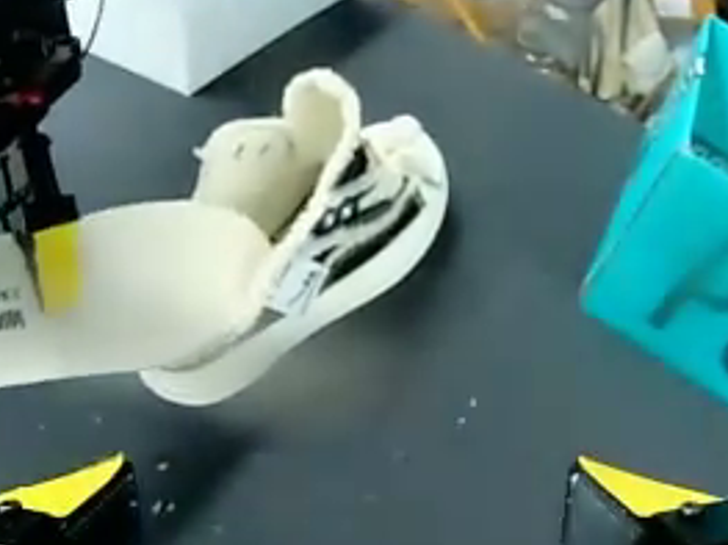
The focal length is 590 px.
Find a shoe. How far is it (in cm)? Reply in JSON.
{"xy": [344, 197], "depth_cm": 31.6}
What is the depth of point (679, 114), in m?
0.340
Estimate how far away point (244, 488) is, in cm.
30.0
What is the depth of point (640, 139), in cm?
56.1
